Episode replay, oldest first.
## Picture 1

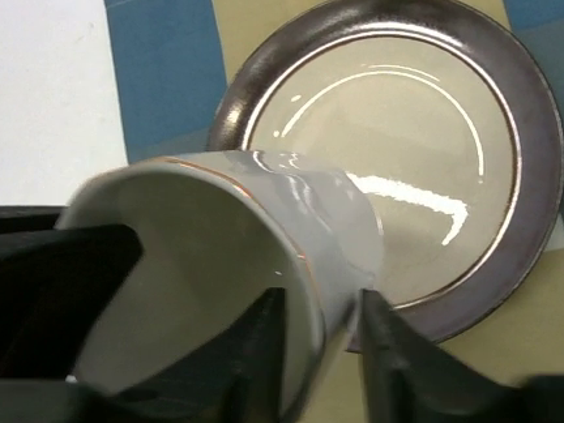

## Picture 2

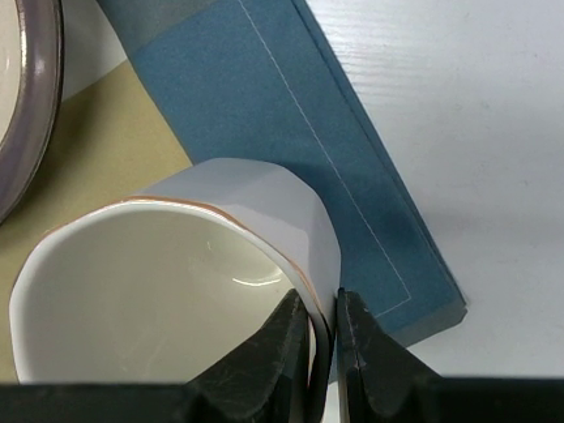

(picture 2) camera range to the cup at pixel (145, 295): 6.8 inches
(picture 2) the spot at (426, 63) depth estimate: 8.9 inches
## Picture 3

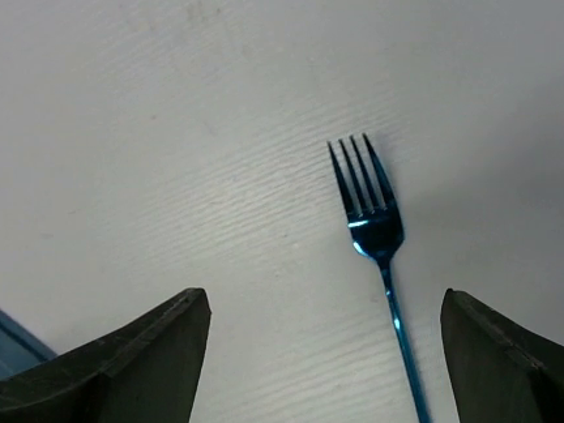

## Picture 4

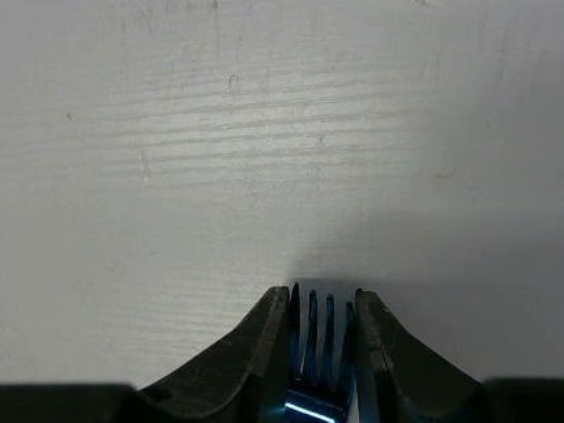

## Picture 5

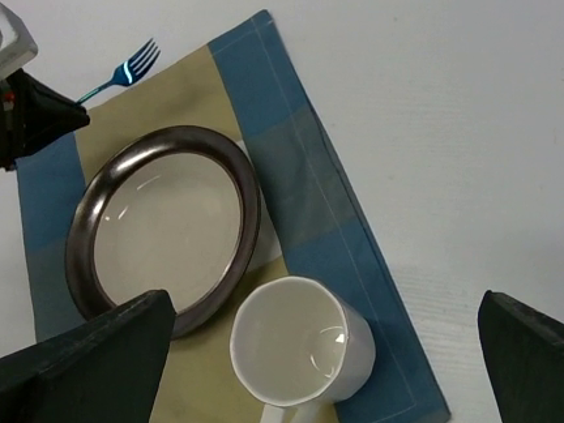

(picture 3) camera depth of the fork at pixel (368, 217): 9.0 inches
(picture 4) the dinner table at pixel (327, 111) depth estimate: 5.7 inches
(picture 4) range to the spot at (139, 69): 6.2 inches
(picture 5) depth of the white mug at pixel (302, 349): 16.0 inches
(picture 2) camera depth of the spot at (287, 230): 5.2 inches
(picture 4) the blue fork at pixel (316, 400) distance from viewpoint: 6.0 inches
